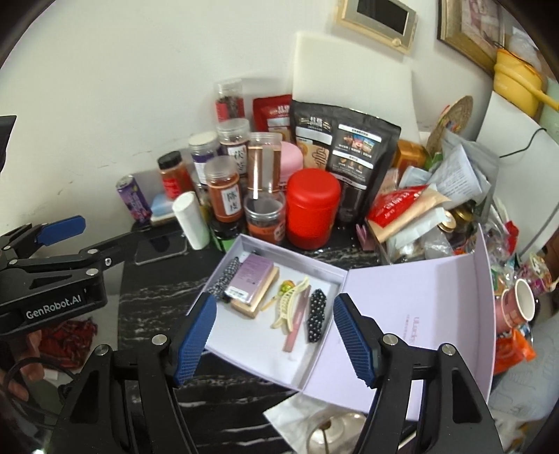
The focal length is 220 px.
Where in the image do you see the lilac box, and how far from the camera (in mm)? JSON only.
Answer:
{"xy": [259, 360], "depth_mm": 322}

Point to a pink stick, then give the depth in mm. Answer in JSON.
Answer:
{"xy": [297, 327], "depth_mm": 345}

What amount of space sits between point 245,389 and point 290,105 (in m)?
0.554

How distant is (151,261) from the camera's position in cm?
44.8

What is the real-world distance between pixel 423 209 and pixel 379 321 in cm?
24.4

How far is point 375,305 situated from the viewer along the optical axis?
0.275m

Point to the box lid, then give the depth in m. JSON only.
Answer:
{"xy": [419, 307], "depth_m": 0.221}

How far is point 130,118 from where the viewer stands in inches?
13.52

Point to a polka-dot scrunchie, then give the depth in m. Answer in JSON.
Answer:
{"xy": [316, 314], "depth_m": 0.346}

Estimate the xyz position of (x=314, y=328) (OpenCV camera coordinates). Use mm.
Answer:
(66, 151, 333)

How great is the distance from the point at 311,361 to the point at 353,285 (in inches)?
5.83

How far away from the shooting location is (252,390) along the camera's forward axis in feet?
0.953

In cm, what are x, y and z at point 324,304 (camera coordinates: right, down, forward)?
(8.6, 11.7, 36.0)

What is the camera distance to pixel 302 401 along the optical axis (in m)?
0.274

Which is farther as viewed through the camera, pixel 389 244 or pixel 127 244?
pixel 389 244

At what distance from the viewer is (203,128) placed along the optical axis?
423mm

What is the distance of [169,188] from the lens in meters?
0.448

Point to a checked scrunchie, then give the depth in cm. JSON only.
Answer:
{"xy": [224, 279], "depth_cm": 36.7}

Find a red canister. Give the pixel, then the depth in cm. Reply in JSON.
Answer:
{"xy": [313, 208], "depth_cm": 36.5}

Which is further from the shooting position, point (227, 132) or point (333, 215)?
point (333, 215)

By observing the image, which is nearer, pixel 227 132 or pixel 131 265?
pixel 227 132

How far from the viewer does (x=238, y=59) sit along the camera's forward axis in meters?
0.321

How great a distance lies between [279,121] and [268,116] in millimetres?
27
